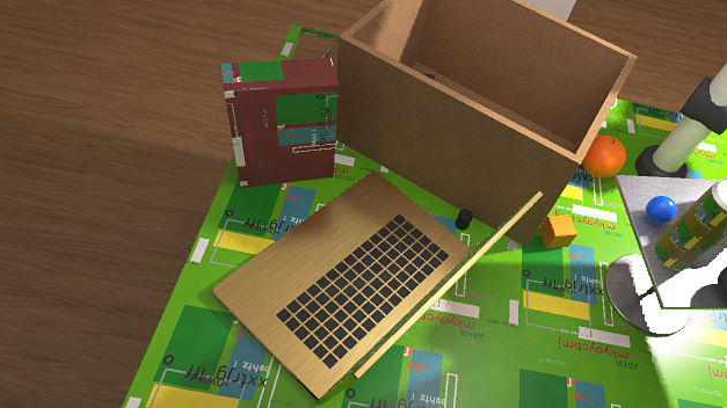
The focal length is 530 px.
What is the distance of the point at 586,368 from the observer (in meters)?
0.76

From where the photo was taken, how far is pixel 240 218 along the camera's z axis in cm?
86.9

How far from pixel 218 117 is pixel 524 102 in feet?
4.10

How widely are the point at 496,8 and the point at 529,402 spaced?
2.203 ft

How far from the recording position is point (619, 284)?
84.5 centimetres

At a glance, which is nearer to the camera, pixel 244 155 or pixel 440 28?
pixel 244 155

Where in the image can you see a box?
(282, 119)

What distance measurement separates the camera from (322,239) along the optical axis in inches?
33.26

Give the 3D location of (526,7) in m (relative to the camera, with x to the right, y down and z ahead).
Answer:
(0.284, -0.341, 0.912)

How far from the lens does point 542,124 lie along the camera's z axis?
1.05 m

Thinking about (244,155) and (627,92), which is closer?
(244,155)

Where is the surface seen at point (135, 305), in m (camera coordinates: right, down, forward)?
(-0.628, 0.283, 1.527)

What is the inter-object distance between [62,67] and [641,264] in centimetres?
202.9

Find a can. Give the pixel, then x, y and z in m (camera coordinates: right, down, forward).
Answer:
(704, 224), at (0.403, 0.023, 0.590)

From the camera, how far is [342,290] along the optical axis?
795 mm

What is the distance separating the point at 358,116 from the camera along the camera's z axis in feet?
2.97

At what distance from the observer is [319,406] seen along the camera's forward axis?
0.70 metres

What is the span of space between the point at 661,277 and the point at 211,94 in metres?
1.74
